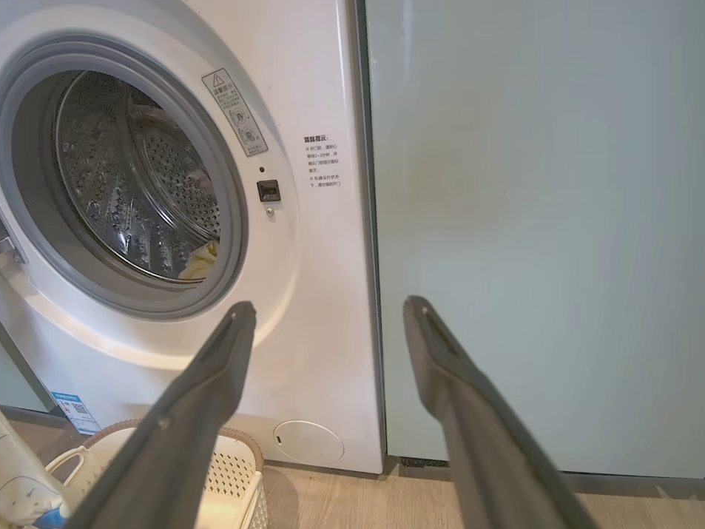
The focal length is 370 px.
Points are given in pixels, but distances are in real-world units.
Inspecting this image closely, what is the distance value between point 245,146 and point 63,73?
0.239m

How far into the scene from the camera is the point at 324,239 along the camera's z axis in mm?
371

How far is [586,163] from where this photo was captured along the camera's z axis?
30.3 cm

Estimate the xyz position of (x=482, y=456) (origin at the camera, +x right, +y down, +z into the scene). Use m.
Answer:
(0.023, 0.034, 0.065)

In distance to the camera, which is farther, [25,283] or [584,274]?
[25,283]

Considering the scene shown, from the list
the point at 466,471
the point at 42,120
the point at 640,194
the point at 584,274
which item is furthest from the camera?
the point at 42,120

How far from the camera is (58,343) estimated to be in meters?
0.530

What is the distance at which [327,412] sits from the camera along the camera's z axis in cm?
50.6

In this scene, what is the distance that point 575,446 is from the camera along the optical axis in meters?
0.470

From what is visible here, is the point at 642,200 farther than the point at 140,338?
No

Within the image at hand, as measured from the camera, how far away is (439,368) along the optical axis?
0.262 ft

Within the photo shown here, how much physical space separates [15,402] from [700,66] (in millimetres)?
1080

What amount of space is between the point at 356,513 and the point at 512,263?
1.464ft

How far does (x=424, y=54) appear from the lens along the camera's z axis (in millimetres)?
280

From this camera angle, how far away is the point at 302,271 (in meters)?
0.395

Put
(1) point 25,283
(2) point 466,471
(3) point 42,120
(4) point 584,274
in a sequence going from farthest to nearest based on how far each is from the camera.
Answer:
(1) point 25,283 > (3) point 42,120 > (4) point 584,274 > (2) point 466,471

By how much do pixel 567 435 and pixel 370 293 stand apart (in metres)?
0.316

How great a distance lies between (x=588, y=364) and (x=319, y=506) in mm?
436

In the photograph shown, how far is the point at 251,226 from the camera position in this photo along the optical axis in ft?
1.310

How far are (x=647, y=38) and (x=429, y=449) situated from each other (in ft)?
1.651

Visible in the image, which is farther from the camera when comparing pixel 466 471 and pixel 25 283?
pixel 25 283

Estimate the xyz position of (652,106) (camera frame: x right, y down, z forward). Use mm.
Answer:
(228, -121, 277)

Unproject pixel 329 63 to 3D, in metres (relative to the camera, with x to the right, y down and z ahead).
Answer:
(-0.018, -0.163, 0.291)
